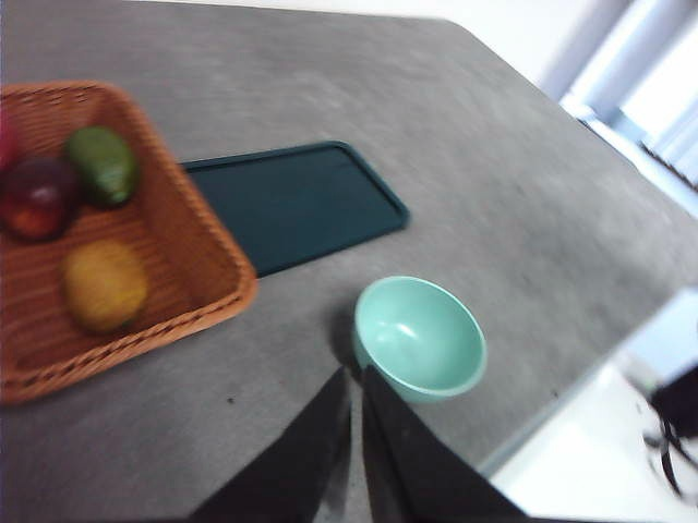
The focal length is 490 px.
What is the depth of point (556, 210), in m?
0.748
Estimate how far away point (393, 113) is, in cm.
77.9
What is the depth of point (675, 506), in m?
0.448
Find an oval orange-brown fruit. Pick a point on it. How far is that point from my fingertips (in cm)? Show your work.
Where the fingertips would meet: at (361, 380), depth ≈ 12.3 cm
Oval orange-brown fruit: at (104, 286), depth ≈ 35.4 cm
Ahead = object depth - fingertip depth = 35.4 - 12.3 = 23.1 cm
Right of the fingertips ≈ -18.1 cm
Down from the fingertips ≈ -1.3 cm
Straight-line distance = √(ahead² + right² + down²) = √(23.1² + (-18.1)² + (-1.3)²) = 29.4 cm
